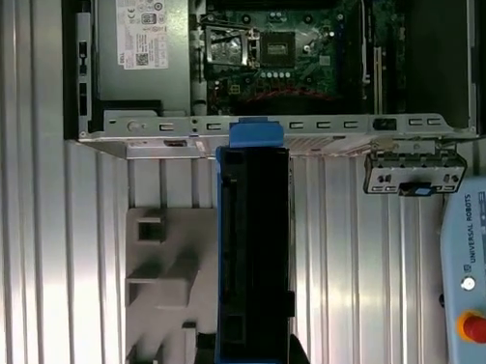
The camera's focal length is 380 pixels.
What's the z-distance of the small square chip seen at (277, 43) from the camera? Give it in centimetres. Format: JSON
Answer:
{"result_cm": 46.0}
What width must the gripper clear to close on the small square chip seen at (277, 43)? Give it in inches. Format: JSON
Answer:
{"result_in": 1.6}
